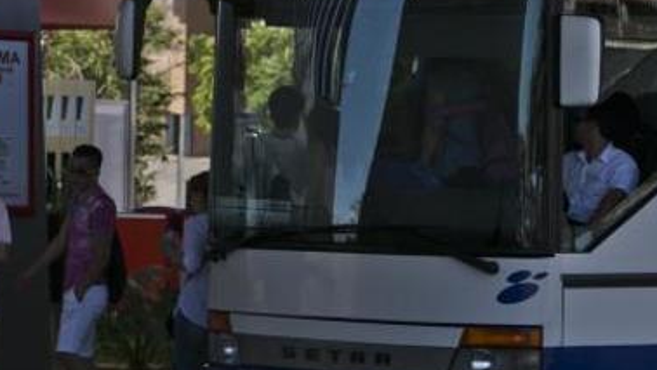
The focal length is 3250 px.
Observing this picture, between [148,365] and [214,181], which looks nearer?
[214,181]

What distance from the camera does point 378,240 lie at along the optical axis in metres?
16.0

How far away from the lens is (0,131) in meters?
20.7

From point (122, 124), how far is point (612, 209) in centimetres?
1624

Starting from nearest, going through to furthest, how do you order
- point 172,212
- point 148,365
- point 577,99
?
point 577,99, point 172,212, point 148,365

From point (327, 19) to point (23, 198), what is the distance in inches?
198

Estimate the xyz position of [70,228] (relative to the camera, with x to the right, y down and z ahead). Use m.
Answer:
(-1.50, 0.25, 18.90)

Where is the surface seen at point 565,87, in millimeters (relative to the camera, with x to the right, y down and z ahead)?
(1131, -464, 15516)

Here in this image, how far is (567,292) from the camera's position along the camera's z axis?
1577 cm

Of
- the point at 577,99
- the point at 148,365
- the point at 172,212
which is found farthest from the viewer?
the point at 148,365

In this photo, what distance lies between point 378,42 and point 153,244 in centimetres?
1528

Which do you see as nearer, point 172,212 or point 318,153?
point 318,153

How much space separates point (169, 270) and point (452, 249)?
11.6 m

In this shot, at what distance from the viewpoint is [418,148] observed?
15886 millimetres

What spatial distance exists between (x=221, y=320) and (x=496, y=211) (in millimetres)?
1808

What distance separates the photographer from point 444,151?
1583cm

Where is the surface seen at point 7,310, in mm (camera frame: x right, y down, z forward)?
(-2073, 809, 20981)

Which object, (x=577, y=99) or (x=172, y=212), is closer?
(x=577, y=99)

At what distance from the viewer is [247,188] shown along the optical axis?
54.2 feet

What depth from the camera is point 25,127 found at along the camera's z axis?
2080 cm

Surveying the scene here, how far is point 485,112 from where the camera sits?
51.9 feet

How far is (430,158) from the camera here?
52.0 ft

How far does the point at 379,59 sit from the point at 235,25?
3.44 feet
